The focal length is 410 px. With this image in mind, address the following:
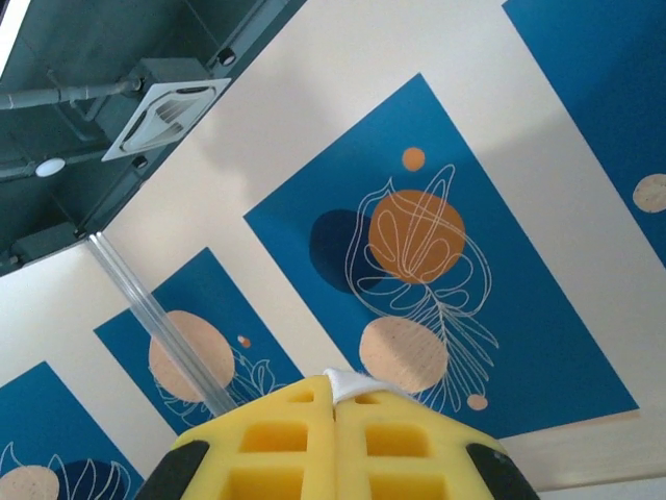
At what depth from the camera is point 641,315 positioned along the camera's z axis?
0.577m

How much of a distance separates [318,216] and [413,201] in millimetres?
171

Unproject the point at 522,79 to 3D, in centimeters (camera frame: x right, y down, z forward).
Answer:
(24.9, -22.1, 52.6)

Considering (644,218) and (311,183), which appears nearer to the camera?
(644,218)

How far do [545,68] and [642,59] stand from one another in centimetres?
10.0

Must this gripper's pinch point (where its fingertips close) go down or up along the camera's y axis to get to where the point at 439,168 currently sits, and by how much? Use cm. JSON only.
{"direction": "up", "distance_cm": 15.6}

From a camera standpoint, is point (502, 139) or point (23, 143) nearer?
point (502, 139)

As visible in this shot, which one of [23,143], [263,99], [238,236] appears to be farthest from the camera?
[23,143]

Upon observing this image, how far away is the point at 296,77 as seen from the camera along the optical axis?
644 mm

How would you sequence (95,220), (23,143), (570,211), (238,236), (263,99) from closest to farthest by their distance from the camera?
(570,211), (263,99), (238,236), (23,143), (95,220)

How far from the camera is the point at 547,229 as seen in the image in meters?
0.583

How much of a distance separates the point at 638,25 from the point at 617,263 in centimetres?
29.6

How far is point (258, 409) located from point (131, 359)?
3.180 feet

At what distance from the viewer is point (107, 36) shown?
2951 millimetres

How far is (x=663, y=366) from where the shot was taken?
23.25 inches

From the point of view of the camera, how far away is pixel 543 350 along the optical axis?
2.143 ft

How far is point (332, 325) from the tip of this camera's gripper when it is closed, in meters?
0.720

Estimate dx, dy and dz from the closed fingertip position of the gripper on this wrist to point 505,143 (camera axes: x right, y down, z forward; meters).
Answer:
(0.239, -0.181, 0.469)

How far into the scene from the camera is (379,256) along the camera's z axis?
70.7 cm

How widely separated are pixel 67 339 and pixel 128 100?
2.453m

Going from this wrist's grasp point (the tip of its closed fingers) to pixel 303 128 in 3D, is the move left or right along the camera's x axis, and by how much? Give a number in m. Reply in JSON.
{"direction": "left", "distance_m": 0.047}

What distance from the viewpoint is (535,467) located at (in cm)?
74.3

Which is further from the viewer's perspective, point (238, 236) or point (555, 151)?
point (238, 236)

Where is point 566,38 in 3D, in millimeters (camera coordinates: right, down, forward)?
(287, -258, 492)

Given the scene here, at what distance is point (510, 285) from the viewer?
0.635 m

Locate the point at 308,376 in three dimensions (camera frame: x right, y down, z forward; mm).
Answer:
(-49, 274, 885)

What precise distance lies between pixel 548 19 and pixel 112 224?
3.054 feet
